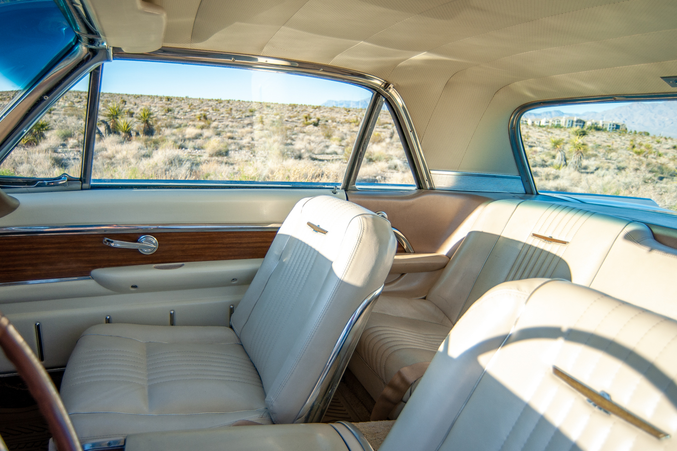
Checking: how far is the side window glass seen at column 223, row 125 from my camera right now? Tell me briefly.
Maybe 1.70 m.
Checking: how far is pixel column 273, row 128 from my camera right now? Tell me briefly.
Maybe 1.76 m.
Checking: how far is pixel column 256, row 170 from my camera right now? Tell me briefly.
Maybe 1.79 m.
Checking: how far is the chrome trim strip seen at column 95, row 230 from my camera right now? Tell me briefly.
Maybe 1.47 m.
